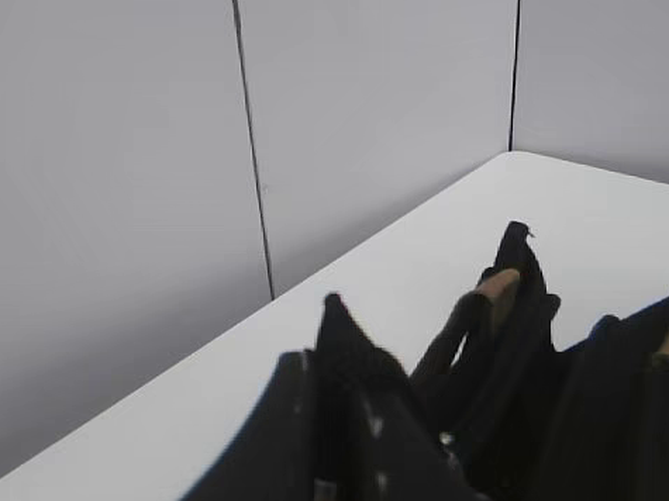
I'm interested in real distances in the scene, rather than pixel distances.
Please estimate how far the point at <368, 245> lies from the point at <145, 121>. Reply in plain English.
Somewhere around 255 mm.

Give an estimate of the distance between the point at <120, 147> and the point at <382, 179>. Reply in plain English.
309 mm

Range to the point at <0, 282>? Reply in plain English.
Roughly 487 mm.

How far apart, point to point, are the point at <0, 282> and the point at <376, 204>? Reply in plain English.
Around 390 mm, point to point.

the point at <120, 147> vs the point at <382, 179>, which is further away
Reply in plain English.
The point at <382, 179> lies farther out.

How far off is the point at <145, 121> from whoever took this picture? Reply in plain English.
About 520 mm.

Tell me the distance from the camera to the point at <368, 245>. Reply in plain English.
About 679 mm from the camera.

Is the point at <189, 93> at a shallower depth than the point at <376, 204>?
yes

